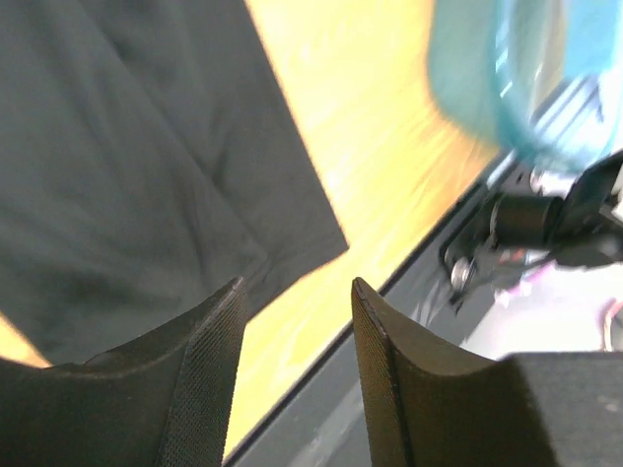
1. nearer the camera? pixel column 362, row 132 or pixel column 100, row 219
Pixel column 100, row 219 is nearer.
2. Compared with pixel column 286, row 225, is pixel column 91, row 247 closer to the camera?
Yes.
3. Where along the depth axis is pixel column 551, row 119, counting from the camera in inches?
That's 18.9 in.
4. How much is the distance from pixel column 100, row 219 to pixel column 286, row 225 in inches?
Looks like 4.5 in.
